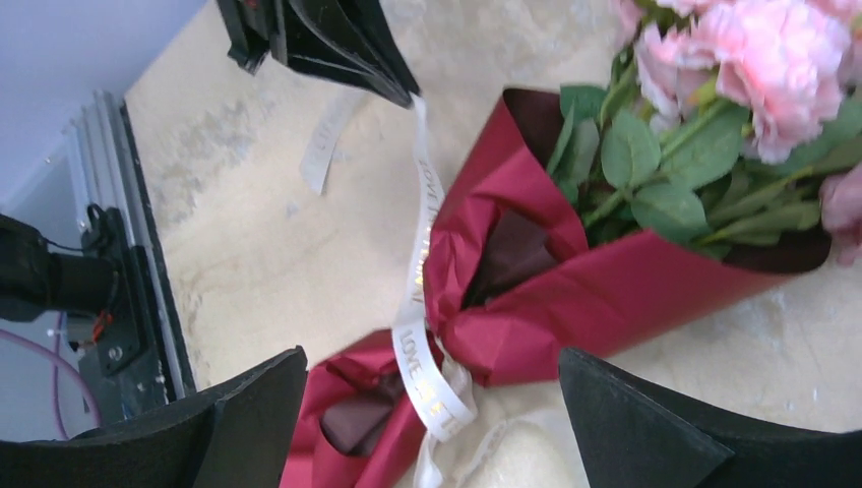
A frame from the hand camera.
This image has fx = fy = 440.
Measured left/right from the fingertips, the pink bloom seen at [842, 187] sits 19.0 cm to the right.
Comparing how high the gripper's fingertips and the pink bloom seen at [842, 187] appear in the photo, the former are lower.
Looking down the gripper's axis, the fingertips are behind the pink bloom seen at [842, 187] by 8.2 cm.
